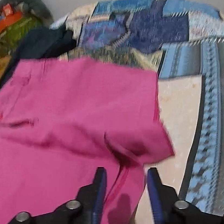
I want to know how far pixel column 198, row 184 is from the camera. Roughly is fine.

13 centimetres

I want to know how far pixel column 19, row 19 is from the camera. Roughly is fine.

130 centimetres

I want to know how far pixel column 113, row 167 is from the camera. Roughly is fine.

17 centimetres

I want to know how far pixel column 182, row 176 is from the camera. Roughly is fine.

15 centimetres

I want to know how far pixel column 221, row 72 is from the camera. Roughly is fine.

25 centimetres

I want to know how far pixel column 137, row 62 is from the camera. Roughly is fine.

38 centimetres

